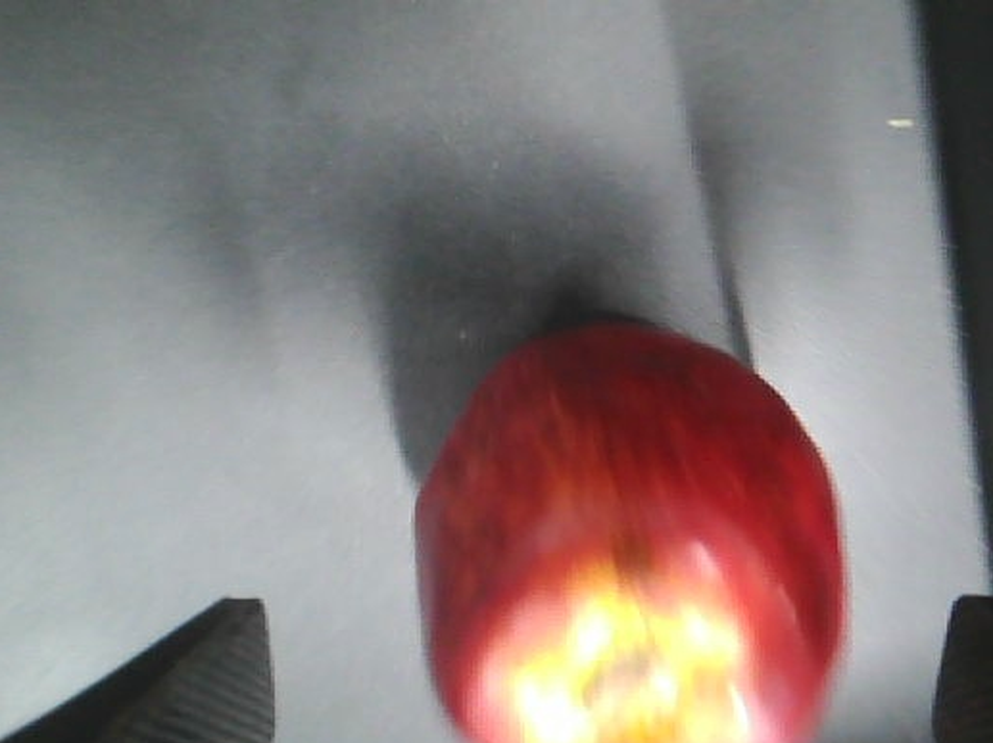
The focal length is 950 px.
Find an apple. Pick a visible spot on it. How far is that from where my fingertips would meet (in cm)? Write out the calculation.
Where the fingertips would meet: pixel (620, 672), depth ≈ 12.0 cm
Apple: pixel (632, 561), depth ≈ 13.0 cm
Forward = object depth − fingertip depth = 13.0 − 12.0 = 1.0 cm
Right of the fingertips ≈ 0.2 cm
Down from the fingertips ≈ -1.3 cm
Straight-line distance = √(forward² + right² + down²) = √(1.0² + 0.2² + (-1.3)²) = 1.7 cm
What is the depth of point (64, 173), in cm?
17.7
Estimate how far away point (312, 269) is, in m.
0.188
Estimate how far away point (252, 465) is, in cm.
20.0
